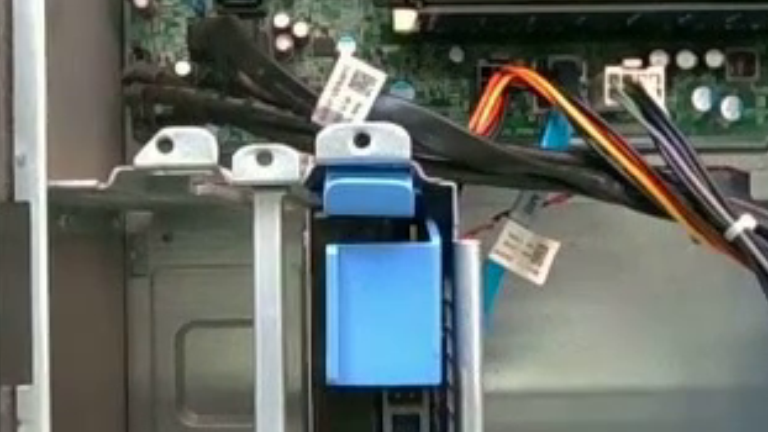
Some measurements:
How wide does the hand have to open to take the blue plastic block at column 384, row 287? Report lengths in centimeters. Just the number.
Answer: 2.1
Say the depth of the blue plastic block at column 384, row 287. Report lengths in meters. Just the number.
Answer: 0.179
